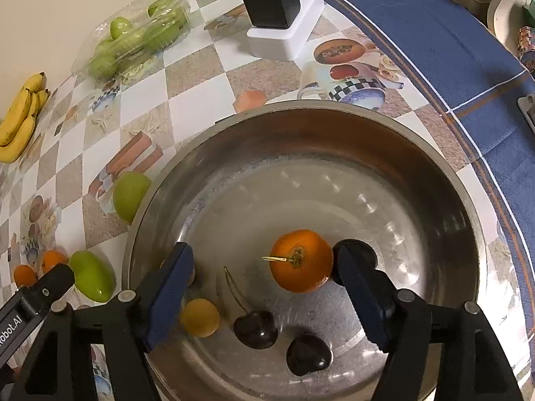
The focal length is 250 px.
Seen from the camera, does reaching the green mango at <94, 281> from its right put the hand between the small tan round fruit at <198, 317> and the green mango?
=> yes
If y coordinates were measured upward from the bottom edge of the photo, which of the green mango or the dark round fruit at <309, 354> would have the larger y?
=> the green mango
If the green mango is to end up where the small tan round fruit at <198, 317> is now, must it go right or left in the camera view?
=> right
